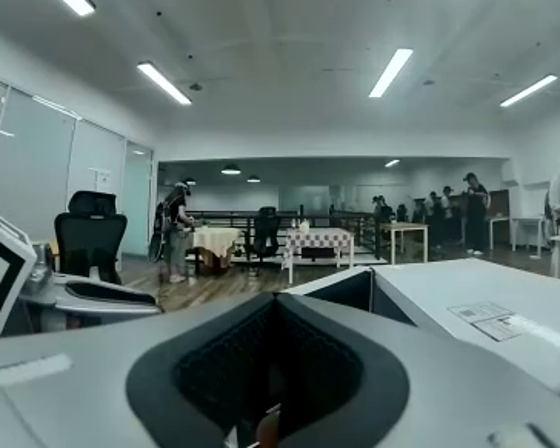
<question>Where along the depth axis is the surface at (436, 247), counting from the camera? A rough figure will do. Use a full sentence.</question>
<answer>From the lens, the surface at (436, 247) is about 5.0 metres away.</answer>
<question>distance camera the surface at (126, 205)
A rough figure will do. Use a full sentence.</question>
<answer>From the lens, the surface at (126, 205) is about 3.7 metres away.</answer>
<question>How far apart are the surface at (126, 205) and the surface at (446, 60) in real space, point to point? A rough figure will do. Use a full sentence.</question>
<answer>distance from the surface at (126, 205) to the surface at (446, 60) is roughly 6.1 metres</answer>
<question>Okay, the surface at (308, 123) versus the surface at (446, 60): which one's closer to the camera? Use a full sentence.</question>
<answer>Of the surface at (308, 123) and the surface at (446, 60), the shallower in depth is the surface at (446, 60).</answer>
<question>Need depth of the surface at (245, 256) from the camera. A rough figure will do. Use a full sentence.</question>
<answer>From where the picture was taken, the surface at (245, 256) is about 4.7 metres away.</answer>
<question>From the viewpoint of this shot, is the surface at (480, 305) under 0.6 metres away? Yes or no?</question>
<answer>yes</answer>
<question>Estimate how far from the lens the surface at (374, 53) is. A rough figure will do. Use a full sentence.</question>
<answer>Measured from the camera, the surface at (374, 53) is 2.9 metres away.</answer>
